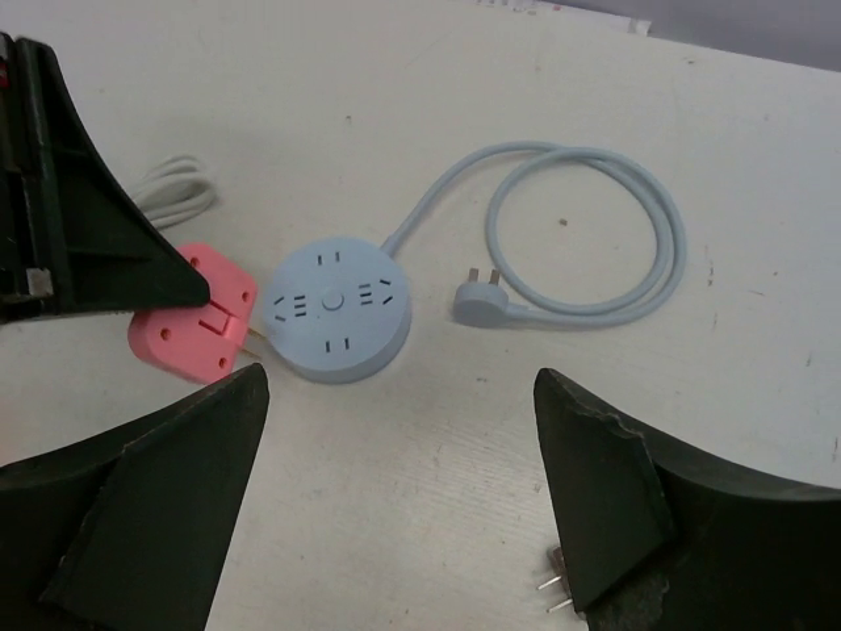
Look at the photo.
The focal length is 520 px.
Operator: How much reach is still needed along the approach axis to get level with the pink plug at pixel (197,342)? [m] Reply in plain English.
Robot: Along the tool axis, the pink plug at pixel (197,342) sits beyond the tool tip by 0.073 m.
Operator: Side of the pink plug at pixel (197,342) with respect to the end effector: left or right? Reply in plain English.
Robot: For alignment with the pink plug at pixel (197,342), the direction of travel is left.
